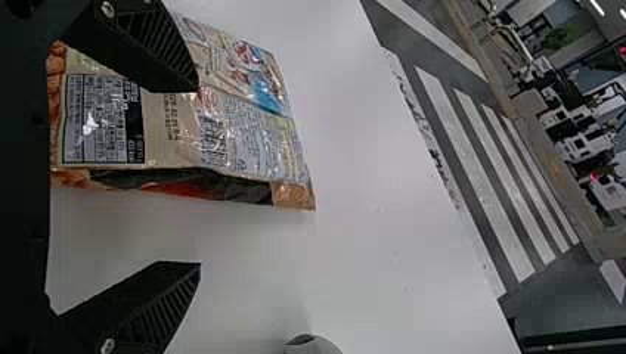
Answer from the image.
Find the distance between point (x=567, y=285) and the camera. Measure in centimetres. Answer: Approx. 342.7cm.
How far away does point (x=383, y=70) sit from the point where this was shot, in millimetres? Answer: Approx. 589mm.
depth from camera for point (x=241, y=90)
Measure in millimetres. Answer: Approx. 249mm.
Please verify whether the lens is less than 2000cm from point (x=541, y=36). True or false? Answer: True.
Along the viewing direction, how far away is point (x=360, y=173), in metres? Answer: Approx. 0.388m.
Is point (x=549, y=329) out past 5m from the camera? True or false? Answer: False.
